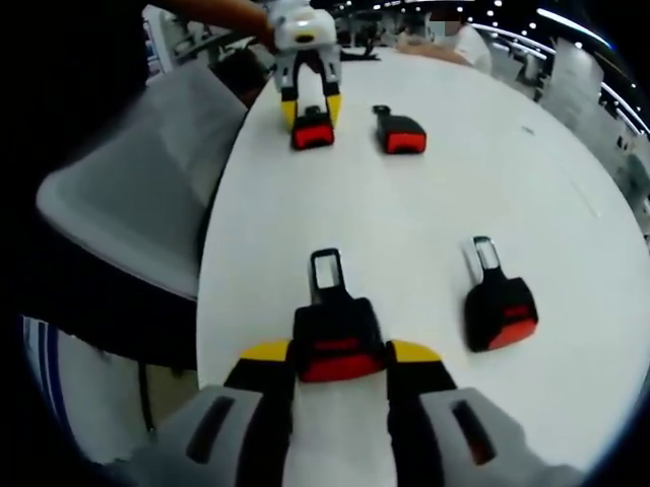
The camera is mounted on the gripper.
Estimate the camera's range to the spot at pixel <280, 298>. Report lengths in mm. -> Roughly 152 millimeters.
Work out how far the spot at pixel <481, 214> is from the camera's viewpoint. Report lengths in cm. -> Roughly 17.2 centimeters from the viewpoint.
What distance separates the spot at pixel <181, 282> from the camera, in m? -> Estimated at 0.158 meters.
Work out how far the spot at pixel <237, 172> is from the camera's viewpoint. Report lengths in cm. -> That's 24.4 centimeters.
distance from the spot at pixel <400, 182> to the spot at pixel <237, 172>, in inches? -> They're about 7.8 inches apart.
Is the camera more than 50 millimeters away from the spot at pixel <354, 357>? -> yes
